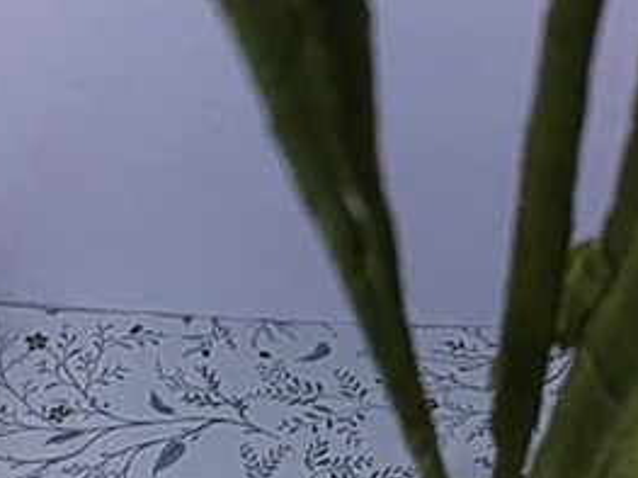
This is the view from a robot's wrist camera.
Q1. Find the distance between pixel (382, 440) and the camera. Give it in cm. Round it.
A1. 54 cm

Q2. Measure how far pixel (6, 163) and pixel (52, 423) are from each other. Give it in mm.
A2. 181 mm

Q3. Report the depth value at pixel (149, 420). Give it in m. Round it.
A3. 0.56 m

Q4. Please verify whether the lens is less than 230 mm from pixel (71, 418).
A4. no

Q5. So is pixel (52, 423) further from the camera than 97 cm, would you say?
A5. no

